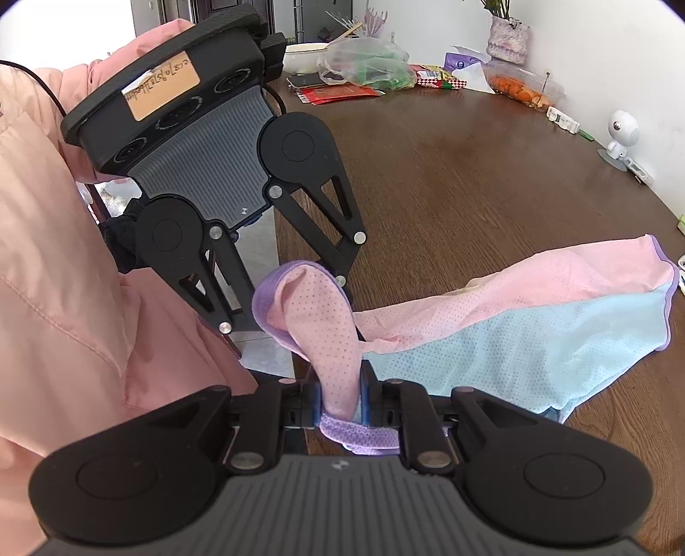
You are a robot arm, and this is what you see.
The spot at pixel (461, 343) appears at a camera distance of 22.5 cm.
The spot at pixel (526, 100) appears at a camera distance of 64.8 cm.
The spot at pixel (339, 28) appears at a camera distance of 211.2 cm.
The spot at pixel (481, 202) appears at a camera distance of 35.3 cm.
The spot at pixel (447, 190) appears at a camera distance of 36.8 cm.
